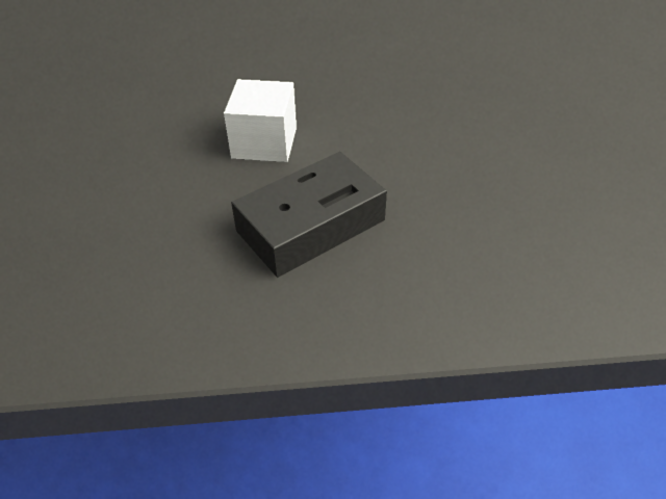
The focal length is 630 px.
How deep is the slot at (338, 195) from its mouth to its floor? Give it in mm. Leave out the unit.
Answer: 5
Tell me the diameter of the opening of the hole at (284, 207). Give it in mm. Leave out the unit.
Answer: 6
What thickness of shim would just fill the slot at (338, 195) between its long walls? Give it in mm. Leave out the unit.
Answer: 7
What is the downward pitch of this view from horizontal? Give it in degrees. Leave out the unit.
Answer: 47
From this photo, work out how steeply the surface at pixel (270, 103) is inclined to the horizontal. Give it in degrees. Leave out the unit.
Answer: 0
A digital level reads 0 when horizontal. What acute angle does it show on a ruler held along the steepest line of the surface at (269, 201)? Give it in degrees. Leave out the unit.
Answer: 0
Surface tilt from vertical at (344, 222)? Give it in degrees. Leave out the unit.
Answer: 0
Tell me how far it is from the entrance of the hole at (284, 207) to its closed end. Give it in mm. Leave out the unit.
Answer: 4
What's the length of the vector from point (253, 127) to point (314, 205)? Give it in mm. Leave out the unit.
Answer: 79
